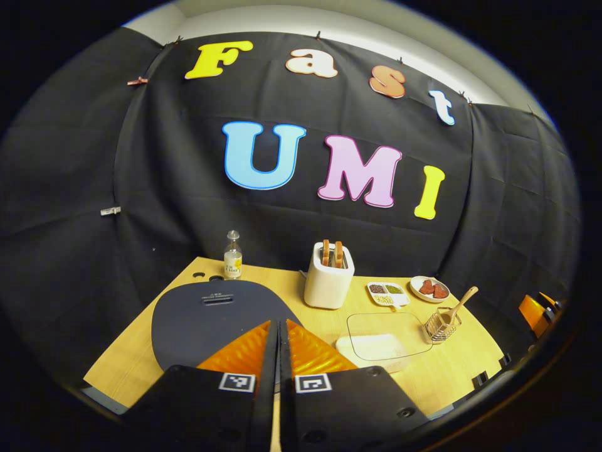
the surface at (x=138, y=188) depth value (mm)	638
point-to-point distance the surface at (x=367, y=154)–the surface at (x=409, y=280) (mm)	670
dist the surface at (x=188, y=307) to the surface at (x=138, y=188) (mm)	736
farther object (the surface at (x=409, y=280) | the surface at (x=195, y=350))	surface at (x=409, y=280)
estimated depth of the surface at (x=188, y=307) (mm)	244
camera-to-surface at (x=367, y=154) distance (mm)	779
estimated depth of the surface at (x=304, y=157) (mm)	761
